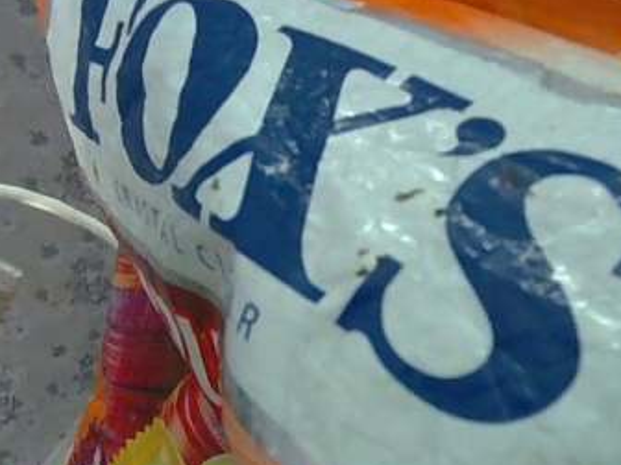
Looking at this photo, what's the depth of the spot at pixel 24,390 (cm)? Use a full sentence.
The camera sees the spot at pixel 24,390 at a depth of 58.4 cm.

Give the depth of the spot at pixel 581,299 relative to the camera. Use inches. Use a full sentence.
The distance from the camera to the spot at pixel 581,299 is 1.9 in.

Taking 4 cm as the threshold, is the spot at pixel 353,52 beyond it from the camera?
Yes.

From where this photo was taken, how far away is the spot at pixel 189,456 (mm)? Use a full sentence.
Measured from the camera, the spot at pixel 189,456 is 103 mm away.

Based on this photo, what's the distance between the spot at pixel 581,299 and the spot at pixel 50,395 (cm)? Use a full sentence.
Taking depth into account, the spot at pixel 581,299 and the spot at pixel 50,395 are 61.4 cm apart.

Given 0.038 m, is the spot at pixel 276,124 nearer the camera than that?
No.

